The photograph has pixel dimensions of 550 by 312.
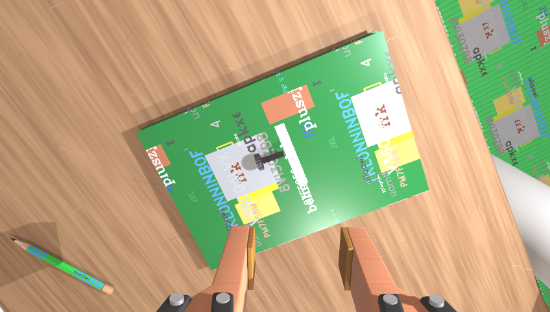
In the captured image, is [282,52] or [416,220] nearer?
[282,52]

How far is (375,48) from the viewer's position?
0.982ft

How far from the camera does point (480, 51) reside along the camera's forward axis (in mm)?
1048

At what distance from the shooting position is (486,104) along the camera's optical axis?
1.10 m

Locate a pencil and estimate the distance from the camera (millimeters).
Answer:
(65,266), 367 millimeters

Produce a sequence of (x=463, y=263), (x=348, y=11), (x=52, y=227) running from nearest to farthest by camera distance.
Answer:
(x=348, y=11) → (x=52, y=227) → (x=463, y=263)

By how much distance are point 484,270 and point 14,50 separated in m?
0.48

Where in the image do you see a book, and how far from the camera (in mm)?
[318, 137], 322 mm

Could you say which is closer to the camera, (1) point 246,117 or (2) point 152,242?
(1) point 246,117

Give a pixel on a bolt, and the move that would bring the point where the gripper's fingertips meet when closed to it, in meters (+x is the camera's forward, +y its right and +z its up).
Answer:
(266, 158), offset (0.140, -0.017, 0.040)

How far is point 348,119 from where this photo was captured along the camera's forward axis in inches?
12.50

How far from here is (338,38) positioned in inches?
12.23

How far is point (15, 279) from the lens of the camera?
378 mm

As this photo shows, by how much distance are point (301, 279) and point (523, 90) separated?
3.377 ft

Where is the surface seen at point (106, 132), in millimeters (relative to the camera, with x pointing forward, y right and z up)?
(331, -148, 20)

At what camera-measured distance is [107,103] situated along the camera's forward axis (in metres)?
0.32

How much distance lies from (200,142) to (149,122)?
0.05 meters

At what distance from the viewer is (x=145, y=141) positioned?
12.55 inches

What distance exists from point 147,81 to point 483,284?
0.39m

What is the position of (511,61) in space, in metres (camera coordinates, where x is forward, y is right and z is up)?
(1.059, 0.663, 0.265)
